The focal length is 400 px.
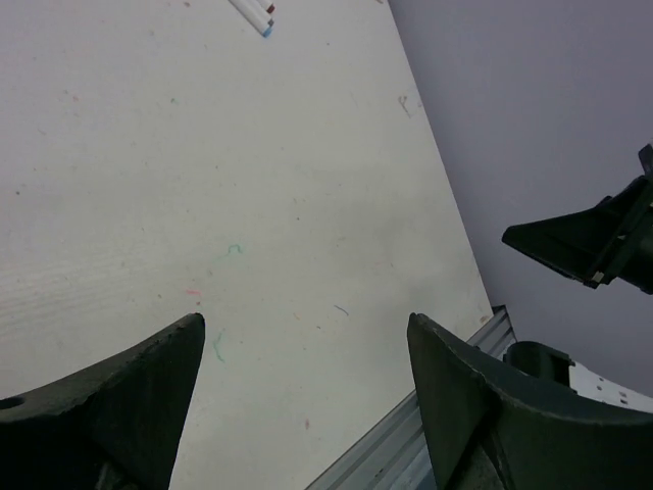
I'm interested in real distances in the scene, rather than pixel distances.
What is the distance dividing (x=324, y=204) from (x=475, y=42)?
1.776 feet

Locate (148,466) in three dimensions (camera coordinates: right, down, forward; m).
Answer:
(-0.045, 0.053, 0.096)

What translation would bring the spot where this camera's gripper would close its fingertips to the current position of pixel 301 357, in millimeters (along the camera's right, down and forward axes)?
(-23, 85, 249)

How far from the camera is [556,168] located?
2.396 feet

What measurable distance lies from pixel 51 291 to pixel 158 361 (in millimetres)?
207

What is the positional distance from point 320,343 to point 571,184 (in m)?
0.581

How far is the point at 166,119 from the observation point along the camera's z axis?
0.354m

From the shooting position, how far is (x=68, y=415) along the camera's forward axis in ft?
0.216

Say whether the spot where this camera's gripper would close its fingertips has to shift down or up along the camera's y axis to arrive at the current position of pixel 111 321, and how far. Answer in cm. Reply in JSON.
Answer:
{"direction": "down", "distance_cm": 2.7}

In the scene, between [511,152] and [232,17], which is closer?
[232,17]

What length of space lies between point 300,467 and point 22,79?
1.247 feet

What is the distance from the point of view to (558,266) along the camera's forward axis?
386 mm

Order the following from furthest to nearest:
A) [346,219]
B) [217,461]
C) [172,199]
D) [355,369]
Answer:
[346,219] > [355,369] > [172,199] > [217,461]

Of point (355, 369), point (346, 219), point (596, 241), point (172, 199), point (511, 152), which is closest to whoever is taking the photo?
point (172, 199)

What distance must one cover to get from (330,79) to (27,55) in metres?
0.379

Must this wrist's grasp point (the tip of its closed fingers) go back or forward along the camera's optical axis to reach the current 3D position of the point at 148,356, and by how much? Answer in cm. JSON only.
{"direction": "back", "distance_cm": 5.1}

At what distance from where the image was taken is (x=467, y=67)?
0.796m

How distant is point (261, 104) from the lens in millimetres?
453

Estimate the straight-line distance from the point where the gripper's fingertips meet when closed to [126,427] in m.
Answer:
0.074

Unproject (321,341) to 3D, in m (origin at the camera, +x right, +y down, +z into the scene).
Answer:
(-0.012, 0.099, 0.424)

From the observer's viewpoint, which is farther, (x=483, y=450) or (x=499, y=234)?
(x=499, y=234)

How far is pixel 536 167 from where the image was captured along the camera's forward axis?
75.0cm

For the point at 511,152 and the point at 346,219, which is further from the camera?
the point at 511,152

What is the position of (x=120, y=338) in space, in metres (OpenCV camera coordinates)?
(-0.150, 0.064, 0.279)

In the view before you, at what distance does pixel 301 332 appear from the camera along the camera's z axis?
0.406 metres

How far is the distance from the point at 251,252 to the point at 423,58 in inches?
26.56

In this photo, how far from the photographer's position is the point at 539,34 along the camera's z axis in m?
0.712
